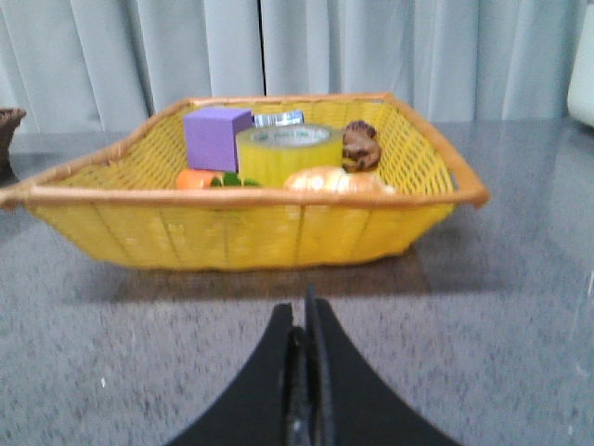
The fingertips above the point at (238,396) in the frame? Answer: Yes.
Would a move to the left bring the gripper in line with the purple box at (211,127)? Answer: Yes.
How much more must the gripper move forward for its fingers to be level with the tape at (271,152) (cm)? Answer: 32.3 cm.
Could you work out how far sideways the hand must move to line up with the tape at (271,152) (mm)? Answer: Left 27 mm.
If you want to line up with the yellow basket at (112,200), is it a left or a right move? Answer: Left.
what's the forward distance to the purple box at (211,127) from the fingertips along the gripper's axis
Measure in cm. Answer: 40.7 cm.
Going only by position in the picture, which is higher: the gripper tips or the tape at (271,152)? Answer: The tape at (271,152).
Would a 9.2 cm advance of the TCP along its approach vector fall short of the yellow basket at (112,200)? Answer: Yes.
